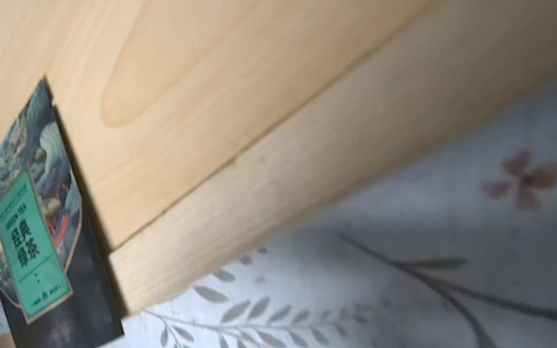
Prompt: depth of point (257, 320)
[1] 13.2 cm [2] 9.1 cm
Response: 1

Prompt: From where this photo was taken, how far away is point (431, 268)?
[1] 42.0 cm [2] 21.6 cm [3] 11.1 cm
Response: 3

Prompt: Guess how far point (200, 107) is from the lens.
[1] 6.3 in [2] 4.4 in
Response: 2

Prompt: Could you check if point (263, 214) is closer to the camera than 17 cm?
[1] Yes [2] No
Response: 1

